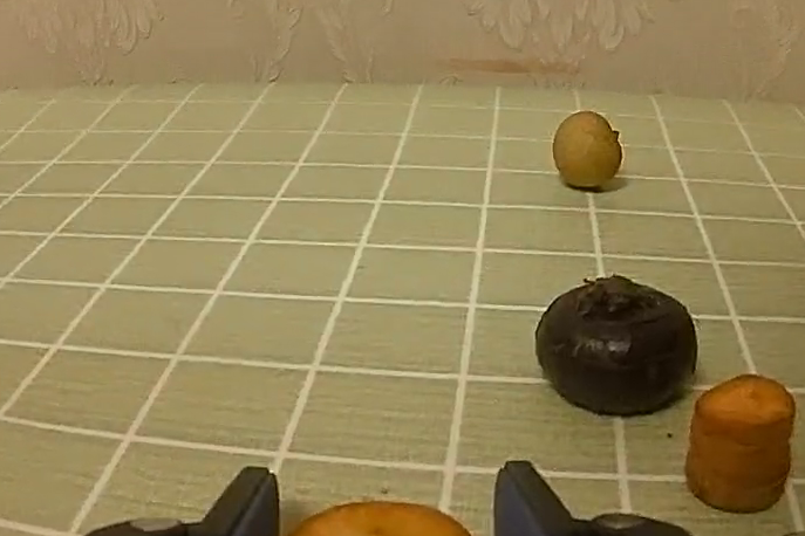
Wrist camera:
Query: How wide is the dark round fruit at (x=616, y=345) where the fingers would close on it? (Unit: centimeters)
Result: 3.8 centimeters
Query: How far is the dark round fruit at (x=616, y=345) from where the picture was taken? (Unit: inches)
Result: 7.6 inches
